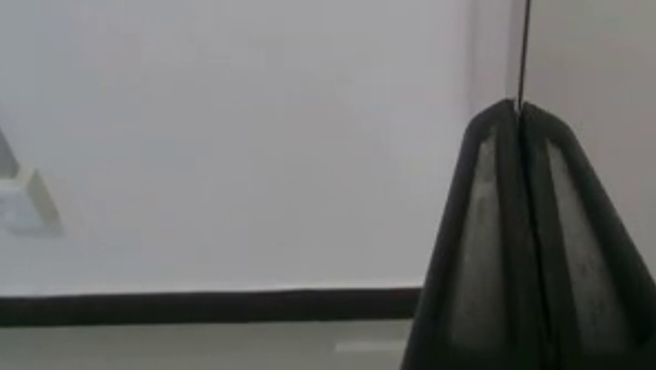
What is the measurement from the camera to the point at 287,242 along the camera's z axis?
2.831 ft

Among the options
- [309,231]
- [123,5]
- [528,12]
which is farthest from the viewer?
[309,231]

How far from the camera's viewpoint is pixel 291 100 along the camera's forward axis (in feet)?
2.360

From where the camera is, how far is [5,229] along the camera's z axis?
0.875 meters

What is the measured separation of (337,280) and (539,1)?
59.5cm

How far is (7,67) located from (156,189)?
185mm

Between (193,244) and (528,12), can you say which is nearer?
(528,12)

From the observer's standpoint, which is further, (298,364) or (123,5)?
(298,364)

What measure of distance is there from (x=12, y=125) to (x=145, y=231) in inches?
7.01

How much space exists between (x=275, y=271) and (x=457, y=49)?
0.377 meters

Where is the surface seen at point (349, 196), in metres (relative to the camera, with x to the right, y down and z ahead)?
(0.025, 0.011, 0.801)

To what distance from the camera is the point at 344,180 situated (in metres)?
0.786

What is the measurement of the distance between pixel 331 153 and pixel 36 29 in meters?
0.291

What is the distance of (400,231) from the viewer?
2.740 feet

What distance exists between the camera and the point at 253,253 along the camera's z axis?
87.9cm

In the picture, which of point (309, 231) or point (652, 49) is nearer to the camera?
point (652, 49)

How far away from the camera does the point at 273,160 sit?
2.547 feet

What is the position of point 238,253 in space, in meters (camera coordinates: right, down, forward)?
(-0.101, 0.079, 0.881)

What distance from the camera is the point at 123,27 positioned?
26.87 inches

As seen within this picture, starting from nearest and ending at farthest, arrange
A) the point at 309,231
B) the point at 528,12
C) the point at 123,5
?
the point at 528,12 < the point at 123,5 < the point at 309,231

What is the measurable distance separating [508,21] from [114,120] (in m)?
0.495

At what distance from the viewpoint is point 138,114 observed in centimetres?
74.8

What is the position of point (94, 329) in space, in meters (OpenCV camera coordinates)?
(-0.287, 0.179, 0.976)
